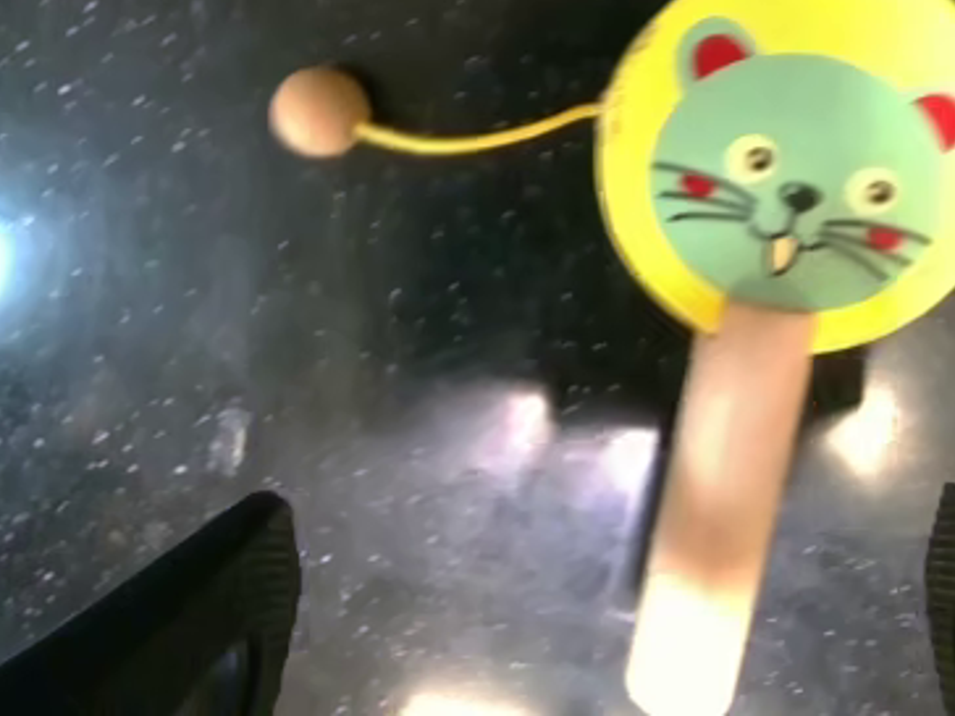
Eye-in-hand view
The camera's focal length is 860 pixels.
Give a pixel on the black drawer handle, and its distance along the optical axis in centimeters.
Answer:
Not found.
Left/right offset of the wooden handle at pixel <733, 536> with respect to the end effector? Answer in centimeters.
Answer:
right: 2.2
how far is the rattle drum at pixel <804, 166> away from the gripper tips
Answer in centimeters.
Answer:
5.0
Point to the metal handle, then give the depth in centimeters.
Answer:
Not visible.
